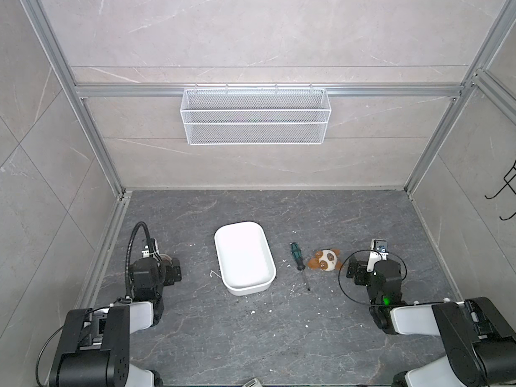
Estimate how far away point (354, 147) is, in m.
1.114
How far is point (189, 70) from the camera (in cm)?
89.8
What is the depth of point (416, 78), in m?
0.925
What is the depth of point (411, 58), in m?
0.879
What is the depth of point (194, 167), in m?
1.178
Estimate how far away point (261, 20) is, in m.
0.799
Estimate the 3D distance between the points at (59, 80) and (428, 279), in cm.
127.4
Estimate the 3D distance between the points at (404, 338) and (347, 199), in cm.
53.7
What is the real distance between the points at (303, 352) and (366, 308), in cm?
24.1
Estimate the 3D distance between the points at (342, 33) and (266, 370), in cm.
92.6
